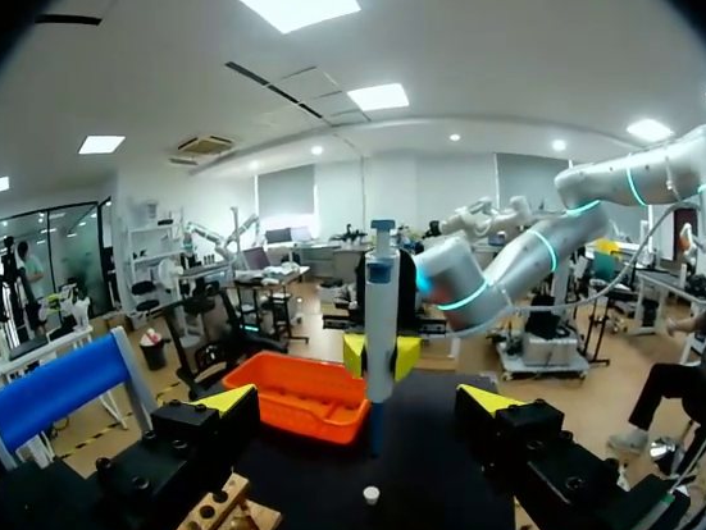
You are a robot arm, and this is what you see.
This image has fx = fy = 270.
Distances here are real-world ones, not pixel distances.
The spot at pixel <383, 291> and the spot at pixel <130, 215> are 4.95 m apart.
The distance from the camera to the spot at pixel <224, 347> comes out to 1.35 m.
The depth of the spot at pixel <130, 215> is 3.34 m.
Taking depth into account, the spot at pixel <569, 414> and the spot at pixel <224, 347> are 2.19 m apart.
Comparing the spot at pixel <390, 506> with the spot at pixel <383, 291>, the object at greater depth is the spot at pixel <390, 506>.
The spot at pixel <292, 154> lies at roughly 4.57 m from the camera.
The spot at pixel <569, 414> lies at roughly 1.13 m from the camera.
